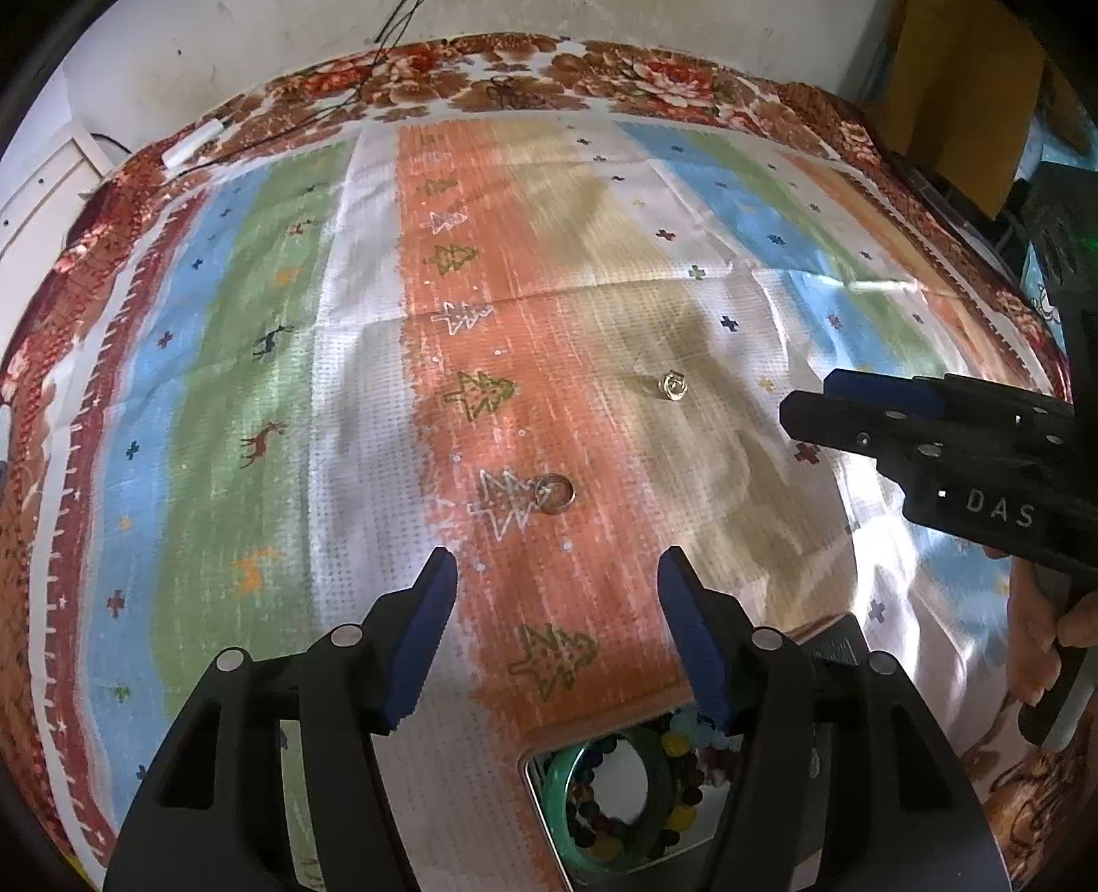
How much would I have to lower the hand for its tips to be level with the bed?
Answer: 0.072 metres
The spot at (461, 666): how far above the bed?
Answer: 0.000 metres
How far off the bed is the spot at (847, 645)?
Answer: 0.067 metres
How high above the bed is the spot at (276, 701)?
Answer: 0.125 metres
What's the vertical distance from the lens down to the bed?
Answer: 0.204 metres
